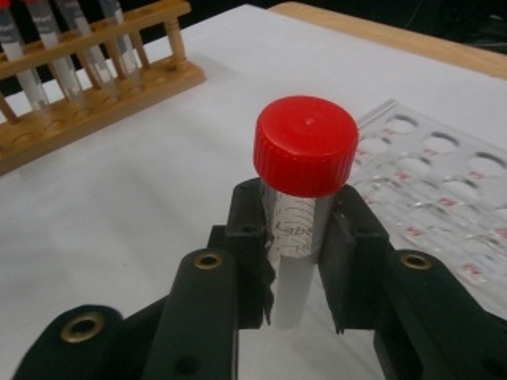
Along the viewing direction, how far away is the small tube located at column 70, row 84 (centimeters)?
~33.2cm
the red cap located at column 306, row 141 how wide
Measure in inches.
~0.7in
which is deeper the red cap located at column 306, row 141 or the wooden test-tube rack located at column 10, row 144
the wooden test-tube rack
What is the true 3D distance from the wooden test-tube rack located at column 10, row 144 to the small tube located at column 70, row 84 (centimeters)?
~8.0cm
